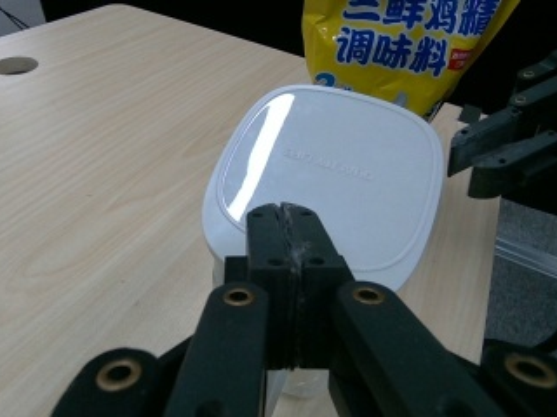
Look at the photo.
the point at (x=150, y=261) depth estimate = 24 cm
nearer of the point at (x=40, y=155) and the point at (x=117, y=329) = the point at (x=117, y=329)
the point at (x=549, y=245) camera range = 117 cm
the point at (x=460, y=204) depth = 33 cm
depth to the point at (x=385, y=178) = 12 cm
